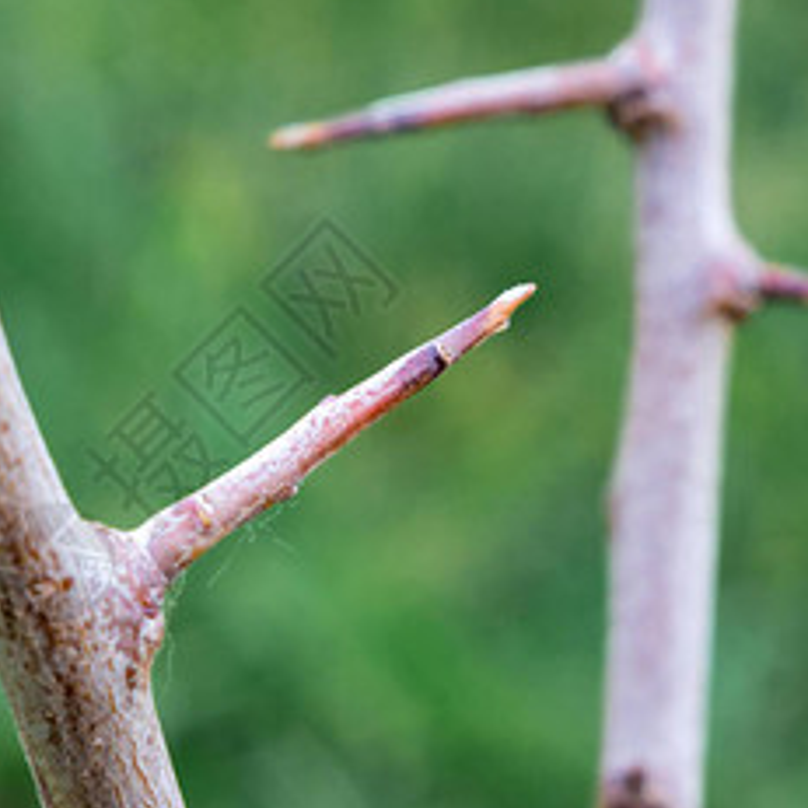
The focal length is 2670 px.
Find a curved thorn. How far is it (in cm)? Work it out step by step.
Location: (309, 442)
Opposite edges: (148, 554), (533, 288)
Size in pixels = sqrt((533 - 148)^2 + (554 - 288)^2) = 468 px
Physical size ≈ 1.9 cm
Distance = focal length * physical size / size in pixels = 2670 * 1.9 / 468 = 10.8 cm
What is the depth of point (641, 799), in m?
0.154
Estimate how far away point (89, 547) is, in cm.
10.7
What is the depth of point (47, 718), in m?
0.108
